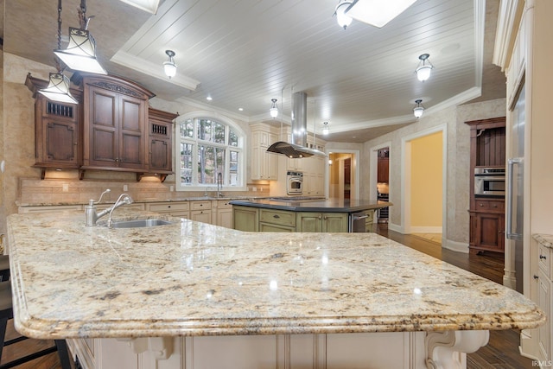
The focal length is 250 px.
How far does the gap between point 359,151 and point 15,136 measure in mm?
7709

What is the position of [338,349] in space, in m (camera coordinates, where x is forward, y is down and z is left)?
(0.77, 0.52, -0.19)

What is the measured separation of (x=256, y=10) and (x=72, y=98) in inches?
75.9

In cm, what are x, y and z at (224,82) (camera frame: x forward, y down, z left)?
(413, -171, 88)

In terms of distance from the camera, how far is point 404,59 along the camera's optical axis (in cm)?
324

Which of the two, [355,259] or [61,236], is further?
[61,236]

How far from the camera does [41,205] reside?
2949 mm

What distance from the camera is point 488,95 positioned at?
3.97 meters

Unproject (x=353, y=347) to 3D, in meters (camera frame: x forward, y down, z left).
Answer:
(0.78, 0.51, -0.24)

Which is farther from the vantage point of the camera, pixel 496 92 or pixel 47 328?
pixel 496 92

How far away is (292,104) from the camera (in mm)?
4410

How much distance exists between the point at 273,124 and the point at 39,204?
469cm

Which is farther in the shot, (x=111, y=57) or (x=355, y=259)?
(x=111, y=57)

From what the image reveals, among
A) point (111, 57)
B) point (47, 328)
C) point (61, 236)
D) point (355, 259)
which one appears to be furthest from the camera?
point (111, 57)

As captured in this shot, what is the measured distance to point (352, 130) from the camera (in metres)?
6.46

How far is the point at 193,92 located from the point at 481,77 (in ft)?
15.0

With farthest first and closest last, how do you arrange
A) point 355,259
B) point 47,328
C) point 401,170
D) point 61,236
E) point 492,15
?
1. point 401,170
2. point 492,15
3. point 61,236
4. point 355,259
5. point 47,328

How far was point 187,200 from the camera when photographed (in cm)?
429

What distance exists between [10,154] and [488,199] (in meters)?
6.88

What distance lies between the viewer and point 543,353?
155cm

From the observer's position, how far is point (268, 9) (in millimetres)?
2359

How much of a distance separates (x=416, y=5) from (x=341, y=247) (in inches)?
98.3

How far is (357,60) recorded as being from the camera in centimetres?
329
